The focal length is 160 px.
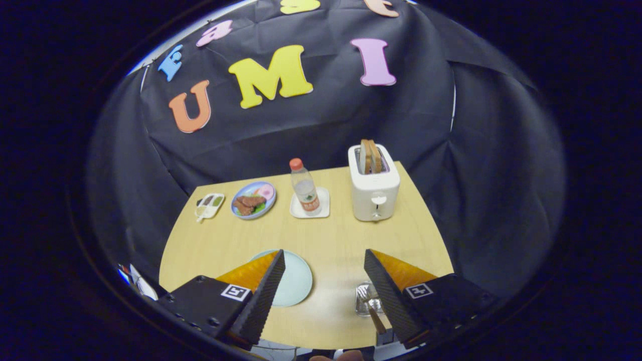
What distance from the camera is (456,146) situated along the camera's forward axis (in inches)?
24.05

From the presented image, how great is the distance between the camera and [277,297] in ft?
0.968

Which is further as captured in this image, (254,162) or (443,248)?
(254,162)

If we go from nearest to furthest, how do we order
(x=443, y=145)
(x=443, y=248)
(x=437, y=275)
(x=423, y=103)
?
(x=437, y=275)
(x=443, y=248)
(x=423, y=103)
(x=443, y=145)

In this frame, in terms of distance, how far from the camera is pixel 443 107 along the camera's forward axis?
1.847ft

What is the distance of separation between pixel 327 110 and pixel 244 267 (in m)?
0.699

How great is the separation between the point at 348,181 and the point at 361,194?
23.5 cm

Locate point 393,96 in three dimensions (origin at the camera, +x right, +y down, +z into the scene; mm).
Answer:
(310, -455, 583)

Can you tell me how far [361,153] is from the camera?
0.453m

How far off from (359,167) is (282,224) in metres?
0.320

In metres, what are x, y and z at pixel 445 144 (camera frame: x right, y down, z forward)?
(0.663, -0.248, 0.688)

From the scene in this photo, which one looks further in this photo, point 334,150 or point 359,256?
point 334,150

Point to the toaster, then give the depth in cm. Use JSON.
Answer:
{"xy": [373, 187], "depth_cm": 36.9}

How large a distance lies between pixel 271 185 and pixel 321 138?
33.3 cm

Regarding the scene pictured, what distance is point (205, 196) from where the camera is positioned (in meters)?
0.641

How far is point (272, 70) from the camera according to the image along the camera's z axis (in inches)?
19.59

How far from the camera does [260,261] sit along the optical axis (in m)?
0.112

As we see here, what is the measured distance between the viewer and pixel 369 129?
0.704 m

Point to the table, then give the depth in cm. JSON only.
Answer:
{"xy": [331, 235], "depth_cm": 44.5}
